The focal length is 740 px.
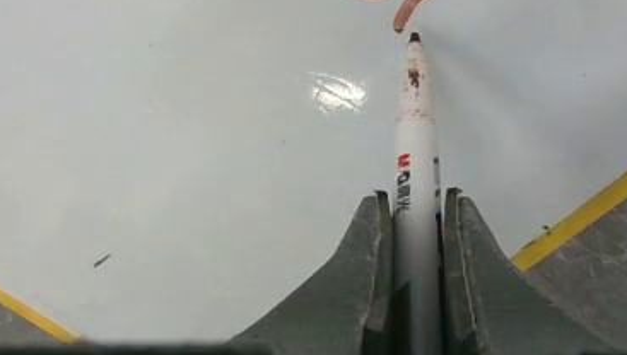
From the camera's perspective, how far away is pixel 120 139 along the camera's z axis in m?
0.242

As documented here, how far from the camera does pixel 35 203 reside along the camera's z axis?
0.906ft

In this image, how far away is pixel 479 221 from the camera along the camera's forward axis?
0.120 metres

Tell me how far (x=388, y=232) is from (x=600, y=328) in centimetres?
29.3

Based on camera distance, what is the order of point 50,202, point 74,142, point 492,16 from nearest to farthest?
1. point 492,16
2. point 74,142
3. point 50,202

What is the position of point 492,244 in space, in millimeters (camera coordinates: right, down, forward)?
(27, 10, 107)

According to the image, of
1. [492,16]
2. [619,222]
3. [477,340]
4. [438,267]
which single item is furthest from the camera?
[619,222]

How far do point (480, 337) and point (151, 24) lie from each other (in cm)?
15.9

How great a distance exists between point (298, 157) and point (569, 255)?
197mm

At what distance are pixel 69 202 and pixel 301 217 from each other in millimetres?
85

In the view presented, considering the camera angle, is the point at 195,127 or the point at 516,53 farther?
the point at 195,127

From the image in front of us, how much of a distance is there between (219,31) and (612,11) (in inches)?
4.05

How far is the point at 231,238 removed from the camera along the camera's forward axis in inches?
10.02

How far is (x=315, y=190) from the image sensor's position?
0.228m

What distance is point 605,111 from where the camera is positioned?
177 millimetres

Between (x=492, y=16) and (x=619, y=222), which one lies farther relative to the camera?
(x=619, y=222)

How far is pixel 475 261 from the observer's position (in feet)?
0.330

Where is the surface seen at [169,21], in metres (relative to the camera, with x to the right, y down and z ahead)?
(-0.038, -0.043, 0.207)

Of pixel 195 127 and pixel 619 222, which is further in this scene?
pixel 619 222

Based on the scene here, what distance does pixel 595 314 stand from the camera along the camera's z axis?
1.196 feet

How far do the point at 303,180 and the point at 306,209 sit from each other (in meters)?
0.012

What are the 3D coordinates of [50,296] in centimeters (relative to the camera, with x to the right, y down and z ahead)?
(-10.0, 4.5, 30.9)

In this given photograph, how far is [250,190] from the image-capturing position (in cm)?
23.7
